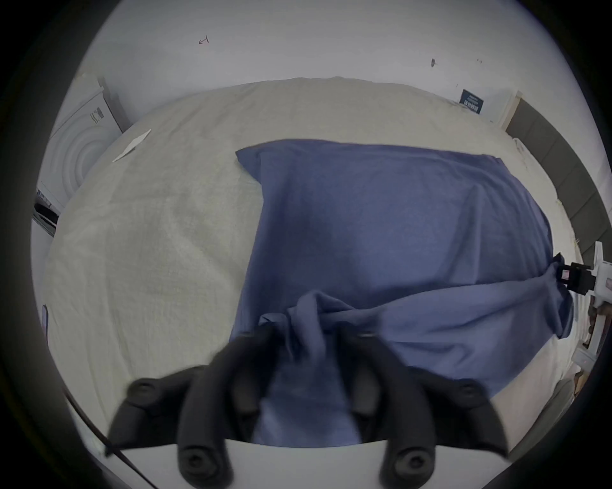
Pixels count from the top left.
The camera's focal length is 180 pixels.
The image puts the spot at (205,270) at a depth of 0.144m.
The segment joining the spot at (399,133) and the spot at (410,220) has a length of 0.205m.
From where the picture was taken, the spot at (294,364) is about 0.118m away.
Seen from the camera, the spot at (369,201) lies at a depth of 0.171m.
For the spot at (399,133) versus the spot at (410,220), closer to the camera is the spot at (410,220).
